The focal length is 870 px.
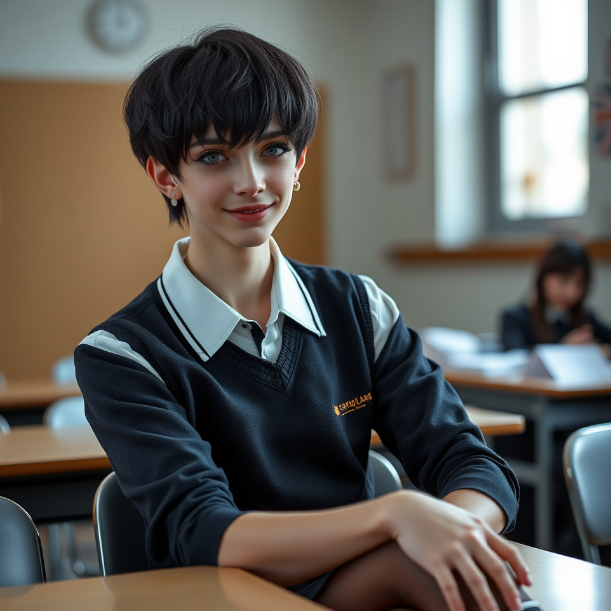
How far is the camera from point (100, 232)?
498cm

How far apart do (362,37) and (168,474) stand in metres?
4.98

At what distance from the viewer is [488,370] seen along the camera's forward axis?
301 centimetres

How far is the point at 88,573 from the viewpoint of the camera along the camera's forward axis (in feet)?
8.51

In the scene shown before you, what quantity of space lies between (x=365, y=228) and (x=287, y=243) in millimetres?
553

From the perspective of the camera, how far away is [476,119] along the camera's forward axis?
508cm

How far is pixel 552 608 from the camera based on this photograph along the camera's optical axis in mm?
898

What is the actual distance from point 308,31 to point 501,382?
334cm

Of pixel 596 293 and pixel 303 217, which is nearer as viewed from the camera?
pixel 596 293

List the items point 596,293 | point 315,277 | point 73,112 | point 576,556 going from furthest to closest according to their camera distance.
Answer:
point 73,112, point 596,293, point 576,556, point 315,277

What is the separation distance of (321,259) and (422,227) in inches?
29.1

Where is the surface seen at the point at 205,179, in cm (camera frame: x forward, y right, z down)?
(114, -13, -17)

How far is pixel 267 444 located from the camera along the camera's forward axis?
116 cm

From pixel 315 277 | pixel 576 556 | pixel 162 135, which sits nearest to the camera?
pixel 162 135

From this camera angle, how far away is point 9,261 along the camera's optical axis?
4795 millimetres

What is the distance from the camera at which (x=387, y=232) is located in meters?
5.44

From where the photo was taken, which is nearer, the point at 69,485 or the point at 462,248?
the point at 69,485

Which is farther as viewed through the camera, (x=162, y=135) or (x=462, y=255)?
(x=462, y=255)

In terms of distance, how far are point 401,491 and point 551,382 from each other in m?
1.97

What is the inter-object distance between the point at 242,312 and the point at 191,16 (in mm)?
4270

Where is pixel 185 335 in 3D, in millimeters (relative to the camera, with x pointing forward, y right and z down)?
(1172, -162, 40)

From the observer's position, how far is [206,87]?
1.12m

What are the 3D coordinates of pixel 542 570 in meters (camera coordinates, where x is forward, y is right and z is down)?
(1.01, 0.28, 0.31)
